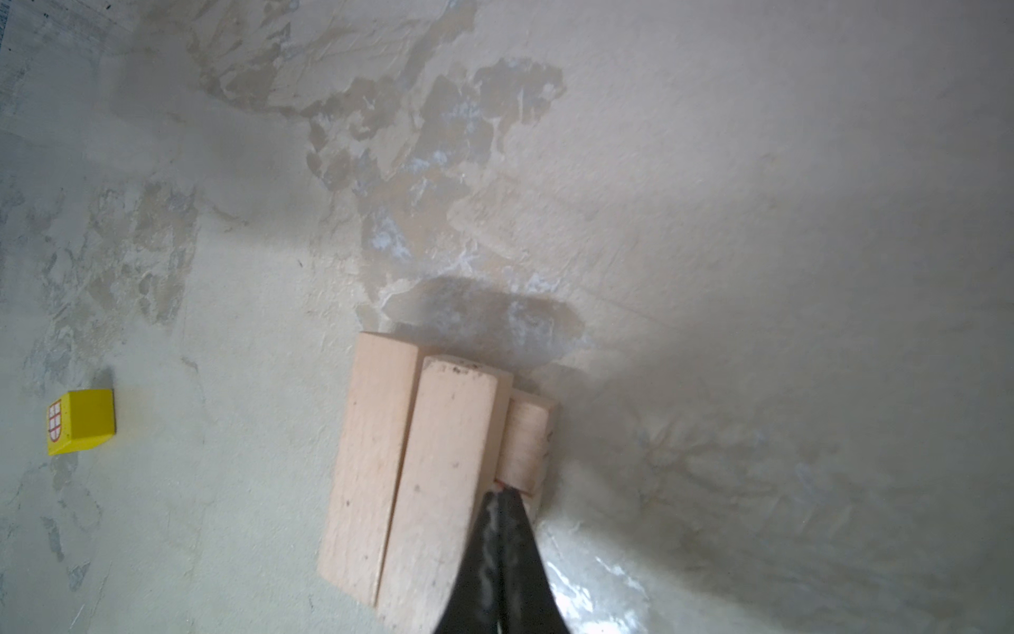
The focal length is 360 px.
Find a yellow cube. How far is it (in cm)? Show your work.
Position in the image: (82, 421)
Edges: (78, 391), (83, 450)
Apparent size = √((83 - 78)² + (450 - 391)²) = 59 px
True size ≈ 3.3 cm
Distance from the camera = focal length × true size / apparent size = 360 × 3.3 / 59 = 20.1 cm
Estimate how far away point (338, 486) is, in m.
0.12
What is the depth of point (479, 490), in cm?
10.1
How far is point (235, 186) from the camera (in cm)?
19.8
